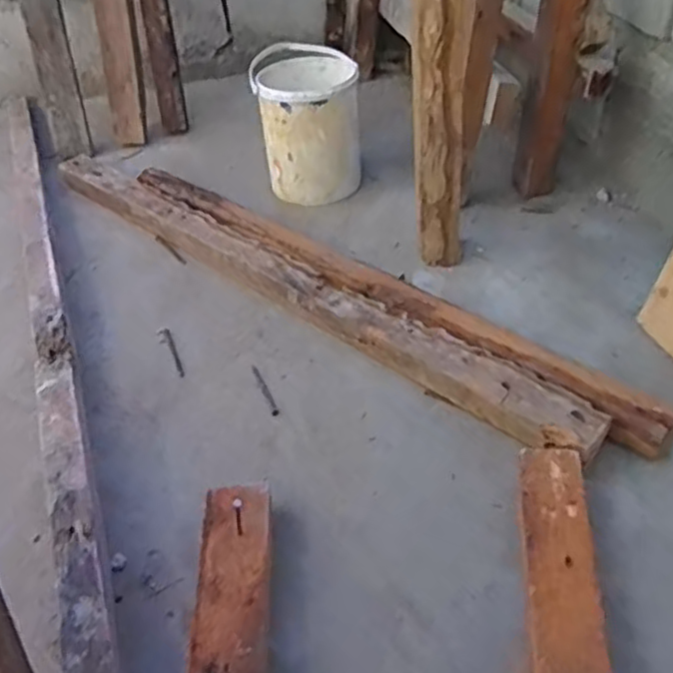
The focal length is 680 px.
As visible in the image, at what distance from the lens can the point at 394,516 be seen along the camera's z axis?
698mm

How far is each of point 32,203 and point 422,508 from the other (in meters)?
0.867

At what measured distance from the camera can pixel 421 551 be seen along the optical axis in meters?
0.667

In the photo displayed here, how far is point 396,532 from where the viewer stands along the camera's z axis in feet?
2.249

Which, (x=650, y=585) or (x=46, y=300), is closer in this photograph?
(x=650, y=585)

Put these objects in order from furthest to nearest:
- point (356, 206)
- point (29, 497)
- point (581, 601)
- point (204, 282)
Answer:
point (356, 206) → point (204, 282) → point (29, 497) → point (581, 601)

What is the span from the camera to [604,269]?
1.010 meters

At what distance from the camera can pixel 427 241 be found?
3.335ft

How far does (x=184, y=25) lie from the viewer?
65.61 inches

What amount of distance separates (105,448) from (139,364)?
0.147 m

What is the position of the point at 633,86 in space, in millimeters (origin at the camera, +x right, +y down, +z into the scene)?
(492, -414, 1119)

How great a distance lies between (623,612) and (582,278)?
525 millimetres

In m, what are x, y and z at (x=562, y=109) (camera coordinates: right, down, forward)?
(0.366, -0.367, 1.091)

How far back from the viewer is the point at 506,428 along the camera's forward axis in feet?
2.453

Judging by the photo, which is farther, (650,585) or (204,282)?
(204,282)

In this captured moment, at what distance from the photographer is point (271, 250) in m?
1.017

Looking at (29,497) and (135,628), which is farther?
(29,497)

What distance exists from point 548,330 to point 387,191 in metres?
0.431

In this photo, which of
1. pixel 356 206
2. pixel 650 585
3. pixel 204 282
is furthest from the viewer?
pixel 356 206

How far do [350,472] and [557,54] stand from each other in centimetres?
73.9

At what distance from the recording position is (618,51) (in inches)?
45.23

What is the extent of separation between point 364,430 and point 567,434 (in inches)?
8.82

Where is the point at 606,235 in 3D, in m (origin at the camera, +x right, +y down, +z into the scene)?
(0.434, -0.163, 1.084)
